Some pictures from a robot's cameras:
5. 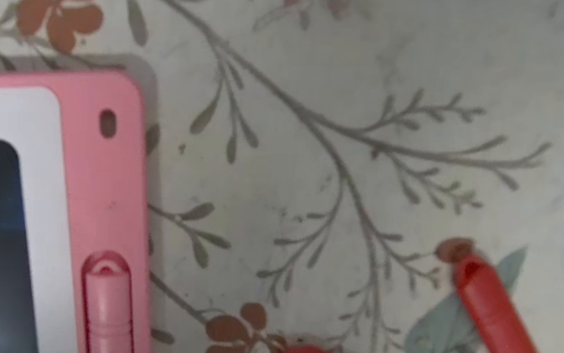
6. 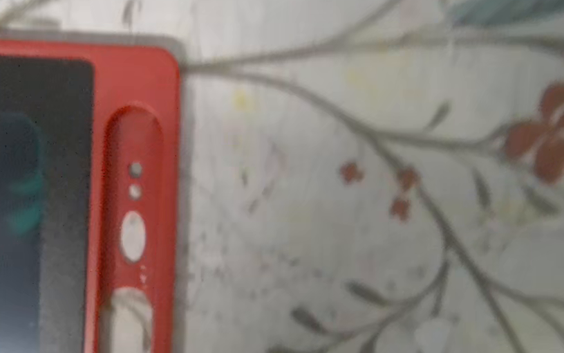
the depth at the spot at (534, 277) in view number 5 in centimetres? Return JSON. {"estimate_cm": 12.0}
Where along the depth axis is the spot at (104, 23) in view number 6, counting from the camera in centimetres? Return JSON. {"estimate_cm": 8.3}
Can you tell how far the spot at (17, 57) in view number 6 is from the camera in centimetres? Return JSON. {"estimate_cm": 7.8}
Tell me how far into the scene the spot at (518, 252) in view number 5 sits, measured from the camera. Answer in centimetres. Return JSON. {"estimate_cm": 11.8}
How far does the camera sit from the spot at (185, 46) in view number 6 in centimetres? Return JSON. {"estimate_cm": 8.5}
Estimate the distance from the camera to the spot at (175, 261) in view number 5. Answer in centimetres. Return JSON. {"estimate_cm": 9.6}
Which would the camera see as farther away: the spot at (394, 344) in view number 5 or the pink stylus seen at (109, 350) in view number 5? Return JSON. {"estimate": "spot at (394, 344) in view number 5"}
